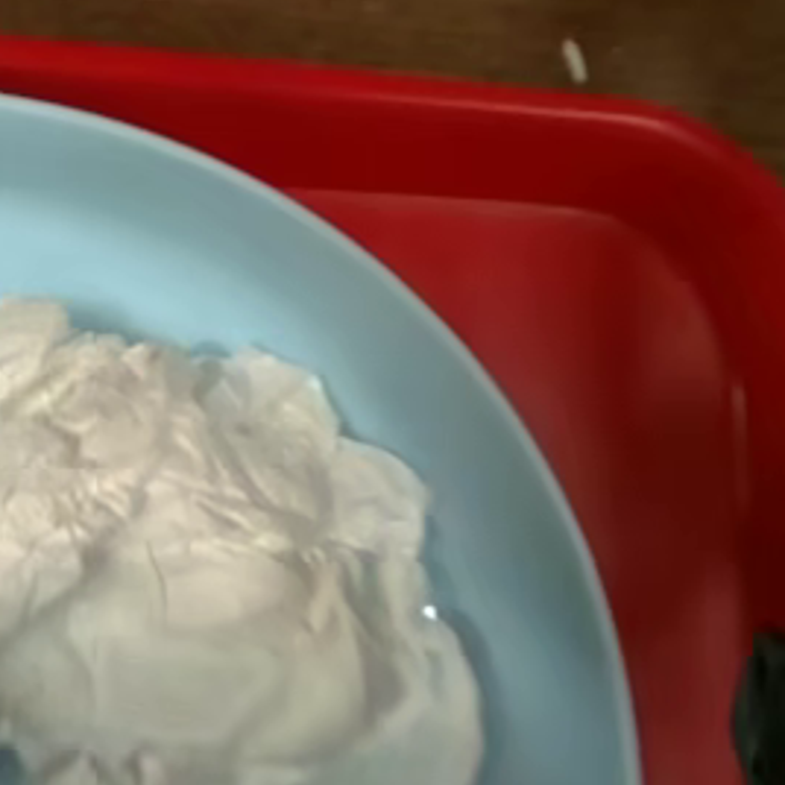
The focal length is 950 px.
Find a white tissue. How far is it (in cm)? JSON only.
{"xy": [124, 557], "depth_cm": 10.8}
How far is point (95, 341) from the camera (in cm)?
11.6
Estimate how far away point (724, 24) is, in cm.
17.7
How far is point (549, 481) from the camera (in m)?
0.13
